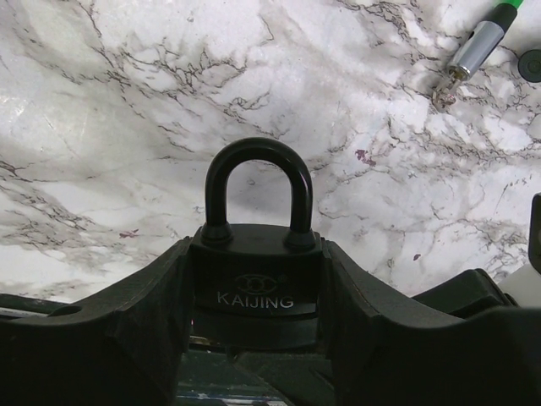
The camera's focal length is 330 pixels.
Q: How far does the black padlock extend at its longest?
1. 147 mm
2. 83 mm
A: 2
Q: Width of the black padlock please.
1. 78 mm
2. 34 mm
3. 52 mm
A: 3
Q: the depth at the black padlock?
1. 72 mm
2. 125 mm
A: 2
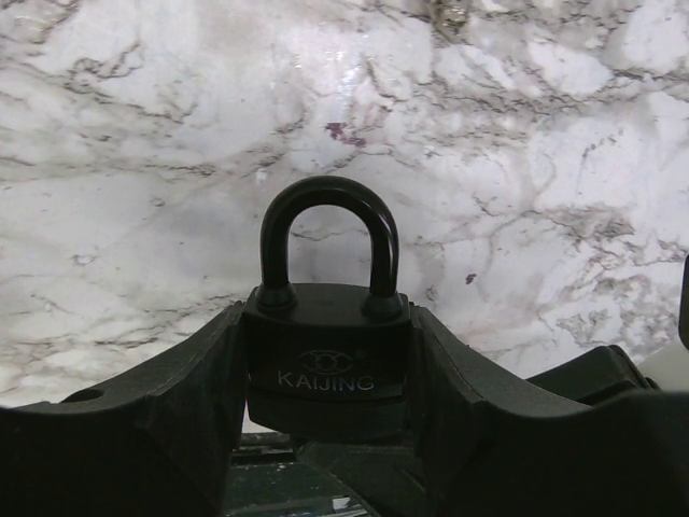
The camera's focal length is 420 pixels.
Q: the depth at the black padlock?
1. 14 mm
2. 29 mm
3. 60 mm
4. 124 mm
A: 4
